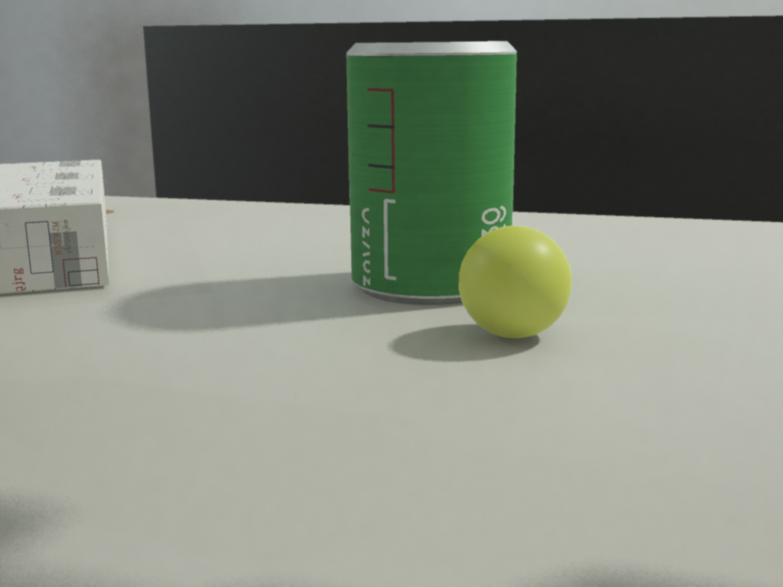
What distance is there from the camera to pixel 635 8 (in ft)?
8.48

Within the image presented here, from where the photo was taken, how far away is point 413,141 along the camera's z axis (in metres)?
0.38

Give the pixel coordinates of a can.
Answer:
(427, 162)

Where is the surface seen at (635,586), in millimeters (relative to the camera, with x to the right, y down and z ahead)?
(51, 61, 193)

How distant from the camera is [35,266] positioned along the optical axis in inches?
16.58

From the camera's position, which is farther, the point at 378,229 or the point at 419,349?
the point at 378,229

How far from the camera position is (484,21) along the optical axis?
905mm

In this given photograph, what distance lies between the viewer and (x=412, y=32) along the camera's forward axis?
92.7 cm

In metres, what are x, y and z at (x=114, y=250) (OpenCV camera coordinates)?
(-0.154, -0.024, 0.514)

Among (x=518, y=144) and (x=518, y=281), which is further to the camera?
(x=518, y=144)

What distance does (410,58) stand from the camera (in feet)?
1.22

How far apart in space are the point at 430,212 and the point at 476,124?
1.60 inches

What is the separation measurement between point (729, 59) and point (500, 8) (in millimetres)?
1965

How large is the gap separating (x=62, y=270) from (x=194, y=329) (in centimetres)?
9.4

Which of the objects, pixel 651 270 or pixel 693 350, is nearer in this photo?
pixel 693 350

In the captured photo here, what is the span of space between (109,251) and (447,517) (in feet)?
1.13

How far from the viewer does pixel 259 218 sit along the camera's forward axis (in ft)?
1.98

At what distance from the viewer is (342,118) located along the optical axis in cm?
97.0
